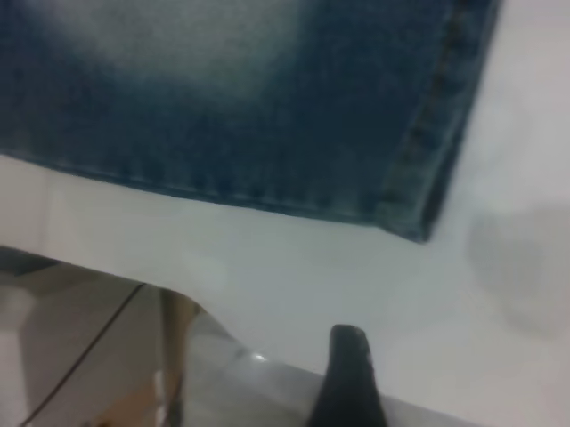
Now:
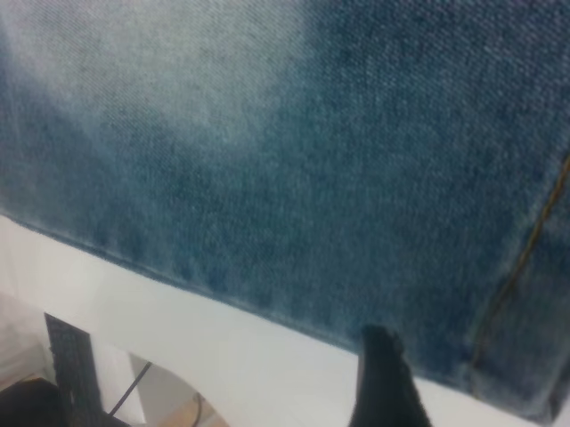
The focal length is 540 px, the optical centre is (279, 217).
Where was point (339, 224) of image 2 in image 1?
[326, 149]
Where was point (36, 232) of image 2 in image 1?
[45, 169]
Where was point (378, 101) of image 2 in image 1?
[361, 70]
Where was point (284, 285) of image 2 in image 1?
[279, 194]
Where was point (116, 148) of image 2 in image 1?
[149, 96]
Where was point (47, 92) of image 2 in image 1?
[89, 51]
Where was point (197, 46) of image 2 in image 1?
[237, 27]
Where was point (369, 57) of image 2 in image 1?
[358, 42]
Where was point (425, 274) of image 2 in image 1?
[379, 177]
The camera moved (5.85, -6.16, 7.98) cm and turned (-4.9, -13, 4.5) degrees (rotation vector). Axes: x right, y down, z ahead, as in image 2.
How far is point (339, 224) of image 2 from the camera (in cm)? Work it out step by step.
Match in image 1: (326, 149)
Lens distortion: small
With the camera's turn undone = (326, 149) rotated by (4.9, 13, -4.5) degrees = (448, 88)
Disparity in y = 88 - 224 = -136 px
Pixels from centre = 88 - 217 = -129 px
Depth = (focal length * move down - pixels from centre * move ahead) / disparity = (540 * (-6.16) - (-129) * 7.98) / (-136) = (-3326.4 - (-1029.42)) / (-136) = -2296.98 / (-136) = 16.9 cm
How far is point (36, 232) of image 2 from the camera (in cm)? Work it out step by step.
Match in image 1: (45, 169)
Lens distortion: small
With the camera's turn undone = (45, 169) rotated by (4.9, 13, -4.5) degrees = (174, 140)
Disparity in x = 174 - 36 = 138 px
Pixels from centre = 174 - 279 = -105 px
Depth = (focal length * move right - pixels from centre * move ahead) / disparity = (540 * 5.85 - (-105) * 7.98) / 138 = (3159 - (-837.9)) / 138 = 3996.9 / 138 = 29.0 cm
